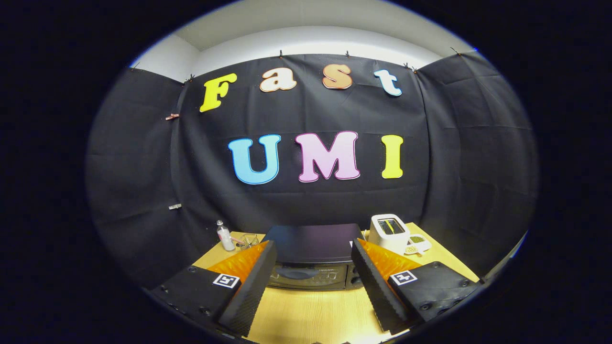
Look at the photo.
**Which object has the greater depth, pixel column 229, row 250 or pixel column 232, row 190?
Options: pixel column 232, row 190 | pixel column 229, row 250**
pixel column 232, row 190

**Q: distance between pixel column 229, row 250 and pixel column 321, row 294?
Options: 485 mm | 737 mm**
485 mm

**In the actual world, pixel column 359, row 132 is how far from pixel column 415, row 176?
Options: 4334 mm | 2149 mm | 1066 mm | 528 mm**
528 mm

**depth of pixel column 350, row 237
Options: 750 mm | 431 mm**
431 mm

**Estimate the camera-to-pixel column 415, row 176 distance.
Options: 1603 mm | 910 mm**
910 mm

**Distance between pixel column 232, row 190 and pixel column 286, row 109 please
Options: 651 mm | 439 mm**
651 mm

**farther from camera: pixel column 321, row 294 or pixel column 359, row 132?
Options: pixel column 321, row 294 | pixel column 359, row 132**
pixel column 359, row 132

